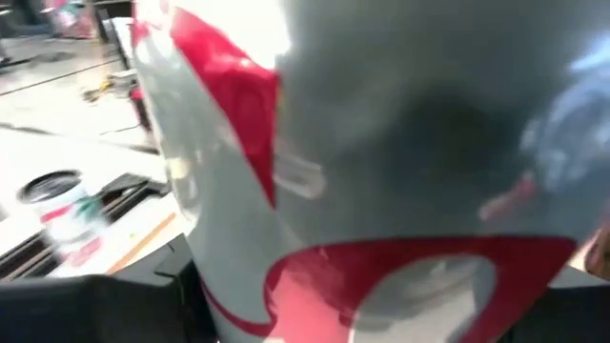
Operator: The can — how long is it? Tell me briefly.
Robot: 9.8 centimeters or so.
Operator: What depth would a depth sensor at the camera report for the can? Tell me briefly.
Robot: Looks like 31.3 centimeters.
